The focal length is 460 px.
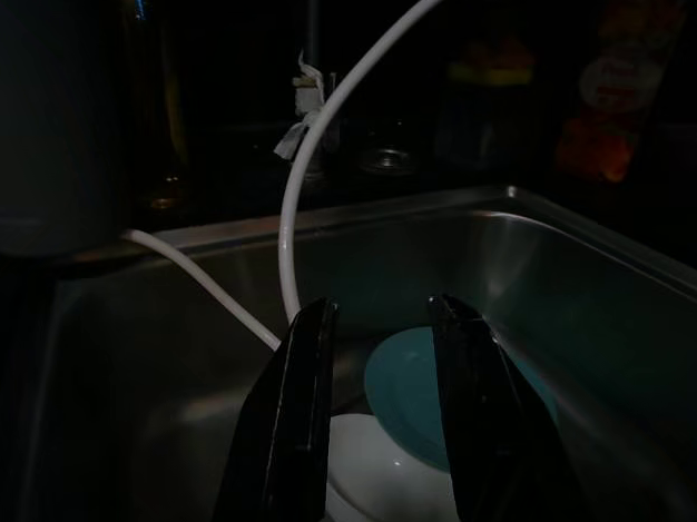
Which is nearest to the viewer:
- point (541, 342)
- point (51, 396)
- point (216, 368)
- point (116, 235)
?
point (51, 396)

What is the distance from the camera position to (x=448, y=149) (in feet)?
1.941

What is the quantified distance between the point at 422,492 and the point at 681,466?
243 mm

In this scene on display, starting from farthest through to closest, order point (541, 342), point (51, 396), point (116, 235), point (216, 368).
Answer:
1. point (541, 342)
2. point (216, 368)
3. point (116, 235)
4. point (51, 396)

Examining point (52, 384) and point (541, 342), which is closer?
point (52, 384)

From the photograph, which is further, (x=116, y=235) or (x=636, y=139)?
(x=636, y=139)

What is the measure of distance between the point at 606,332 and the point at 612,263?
7.4 cm

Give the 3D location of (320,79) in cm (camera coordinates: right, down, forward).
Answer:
(-2.8, -17.8, 45.3)

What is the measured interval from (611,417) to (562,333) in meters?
0.099

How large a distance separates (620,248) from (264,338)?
370 mm

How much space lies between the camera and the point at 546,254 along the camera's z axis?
1.754ft

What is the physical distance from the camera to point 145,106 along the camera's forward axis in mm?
386

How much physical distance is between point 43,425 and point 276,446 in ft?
0.882

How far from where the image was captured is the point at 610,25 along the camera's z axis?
501mm

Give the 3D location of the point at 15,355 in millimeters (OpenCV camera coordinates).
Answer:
(-201, 57, 282)

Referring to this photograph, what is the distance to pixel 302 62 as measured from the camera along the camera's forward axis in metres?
0.456

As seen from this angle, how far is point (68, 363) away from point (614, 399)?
1.669ft

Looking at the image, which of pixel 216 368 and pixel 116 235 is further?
pixel 216 368

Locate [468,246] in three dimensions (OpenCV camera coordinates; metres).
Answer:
(0.143, -0.018, 0.557)

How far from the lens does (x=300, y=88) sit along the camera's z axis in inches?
18.12

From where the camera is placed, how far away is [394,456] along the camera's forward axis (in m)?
0.452

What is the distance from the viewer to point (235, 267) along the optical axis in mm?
442

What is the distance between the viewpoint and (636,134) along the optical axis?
533mm
